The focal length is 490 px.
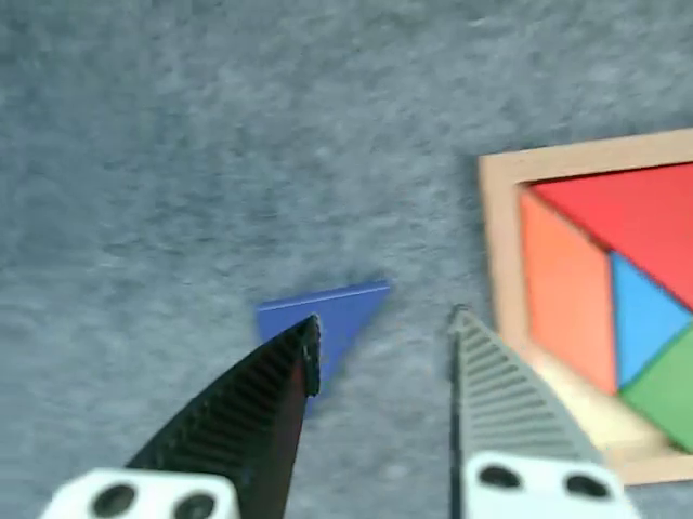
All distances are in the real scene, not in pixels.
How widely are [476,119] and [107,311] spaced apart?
0.476ft

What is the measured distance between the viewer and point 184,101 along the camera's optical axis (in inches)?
6.41

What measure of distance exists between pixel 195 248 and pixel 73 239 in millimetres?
44

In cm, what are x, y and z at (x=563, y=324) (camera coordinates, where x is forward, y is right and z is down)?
(16.3, 7.2, 2.2)

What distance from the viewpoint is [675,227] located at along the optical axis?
152 mm

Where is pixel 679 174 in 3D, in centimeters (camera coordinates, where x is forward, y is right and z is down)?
(15.0, 10.2, -2.5)

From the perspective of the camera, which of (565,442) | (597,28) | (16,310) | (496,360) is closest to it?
(565,442)

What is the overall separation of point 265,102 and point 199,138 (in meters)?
0.03

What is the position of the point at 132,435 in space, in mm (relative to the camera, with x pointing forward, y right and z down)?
(186, -81, 67)

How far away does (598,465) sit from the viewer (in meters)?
0.08

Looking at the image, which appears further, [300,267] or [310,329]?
[300,267]

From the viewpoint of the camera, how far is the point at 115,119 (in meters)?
0.17

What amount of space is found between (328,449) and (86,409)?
0.09 metres

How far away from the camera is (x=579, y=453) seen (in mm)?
79

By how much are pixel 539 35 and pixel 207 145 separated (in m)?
0.11

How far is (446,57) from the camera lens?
0.512ft

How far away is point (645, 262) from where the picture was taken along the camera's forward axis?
0.508 feet

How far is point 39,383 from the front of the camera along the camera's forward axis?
18.4 cm

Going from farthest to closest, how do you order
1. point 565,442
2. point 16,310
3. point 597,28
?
1. point 16,310
2. point 597,28
3. point 565,442

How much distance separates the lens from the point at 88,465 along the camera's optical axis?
190 mm

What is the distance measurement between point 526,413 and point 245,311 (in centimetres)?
11.0

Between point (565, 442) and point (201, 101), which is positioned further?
point (201, 101)
